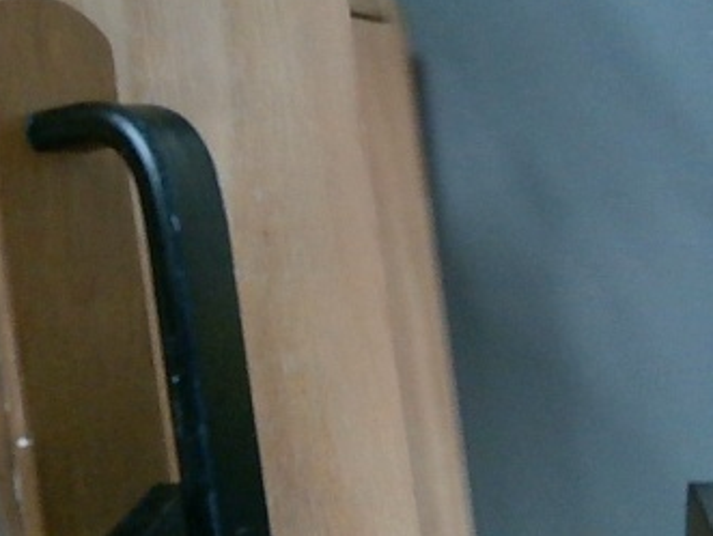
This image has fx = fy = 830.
The spot at pixel x=119, y=382 lies at roughly 16.8 cm from the camera.
Of the spot at pixel x=679, y=61 and the spot at pixel x=494, y=474, the more remote from the camera is the spot at pixel x=494, y=474.
The 3D distance between the spot at pixel x=494, y=474 and the black handle at x=199, y=343 comes to 32.0 cm.
Looking at the spot at pixel x=457, y=246 and the spot at pixel x=117, y=136, what sits nearer the lens is the spot at pixel x=117, y=136.
In this image, the depth of the black handle at x=199, y=343 is roughly 13.9 cm.
Comparing the spot at pixel x=332, y=272 with the spot at pixel x=132, y=29, the object at greater depth is the spot at pixel x=332, y=272.
Going straight from the spot at pixel x=457, y=246 to the spot at pixel x=679, y=61 covers 14.3 cm.
